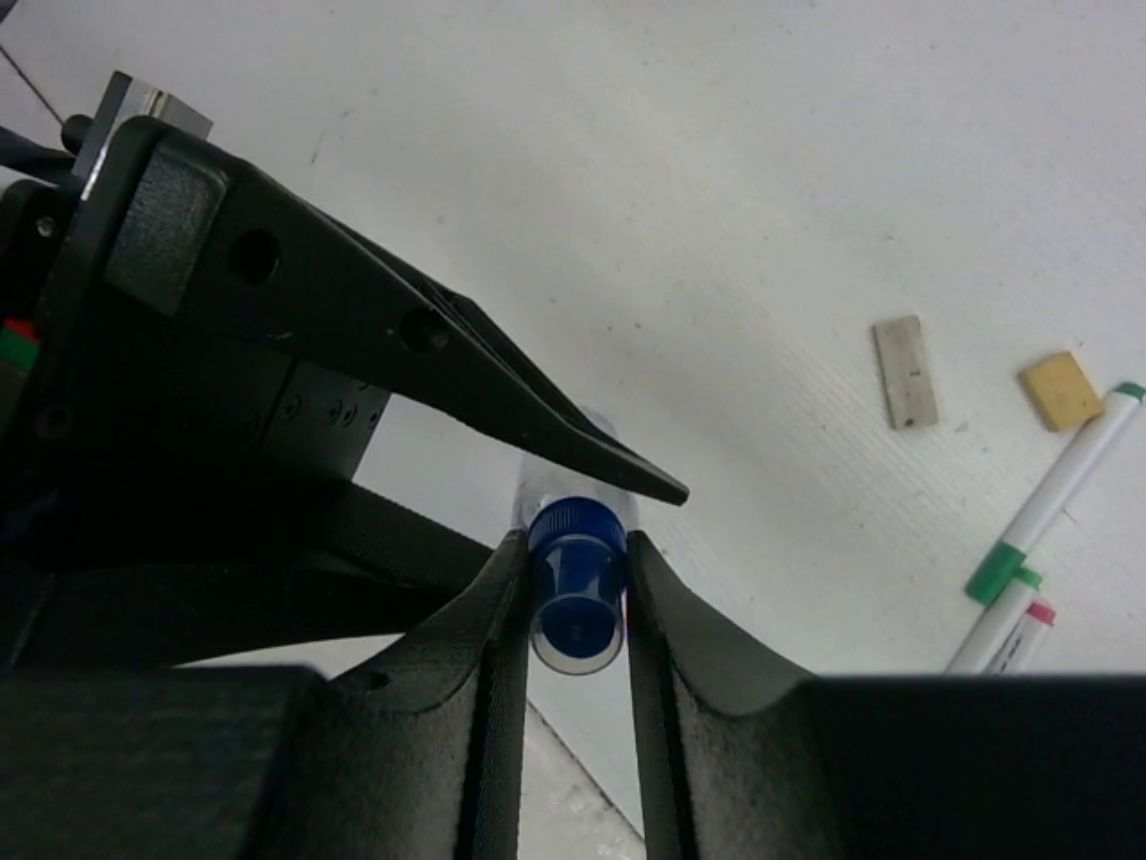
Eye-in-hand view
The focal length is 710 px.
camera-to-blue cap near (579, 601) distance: 13.3cm.
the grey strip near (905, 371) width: 2.0cm.
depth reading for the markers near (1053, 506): 33.0cm.
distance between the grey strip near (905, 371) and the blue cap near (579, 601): 26.7cm.
